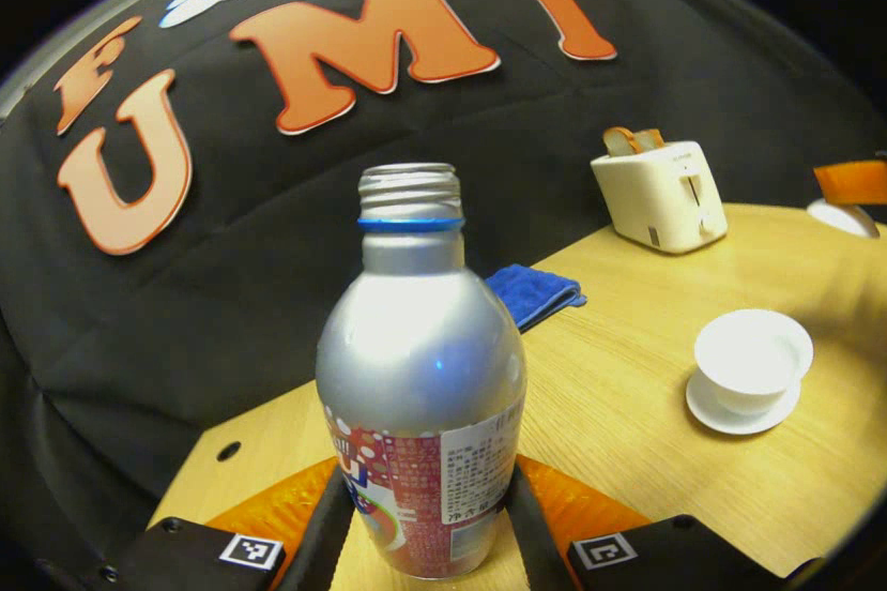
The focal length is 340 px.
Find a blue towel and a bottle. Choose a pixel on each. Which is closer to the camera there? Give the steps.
Blue towel: at (534, 291), depth ≈ 44.5 cm
Bottle: at (419, 345), depth ≈ 7.8 cm
Depths: 7.8 < 44.5
Closer: bottle
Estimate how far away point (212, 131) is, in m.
0.368
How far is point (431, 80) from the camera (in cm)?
41.1
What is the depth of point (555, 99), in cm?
46.7
